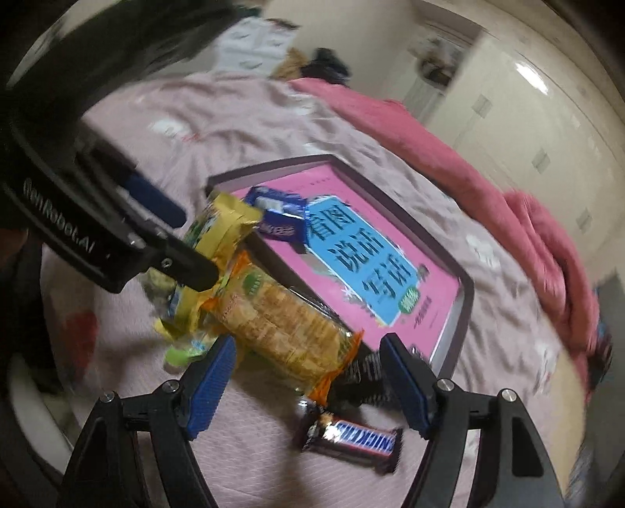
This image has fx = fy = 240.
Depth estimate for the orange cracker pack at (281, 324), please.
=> 134 mm
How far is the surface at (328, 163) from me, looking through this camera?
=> 360 mm
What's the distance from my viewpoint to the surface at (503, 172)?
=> 1658 mm
